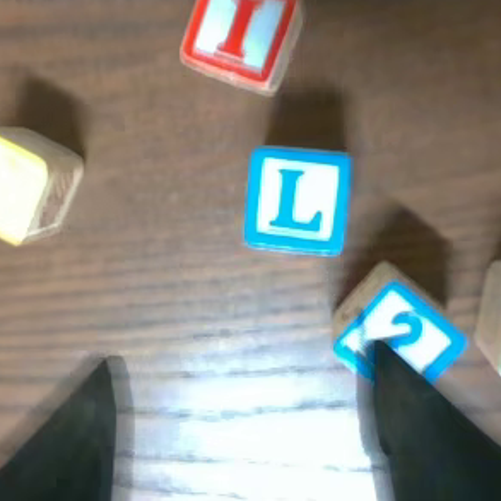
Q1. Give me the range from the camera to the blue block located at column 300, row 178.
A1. 16.8 cm.

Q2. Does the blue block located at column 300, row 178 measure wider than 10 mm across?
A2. Yes.

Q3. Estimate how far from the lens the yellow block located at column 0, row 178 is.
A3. 18.5 cm.

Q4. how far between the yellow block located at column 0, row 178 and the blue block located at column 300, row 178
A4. 9.9 cm.

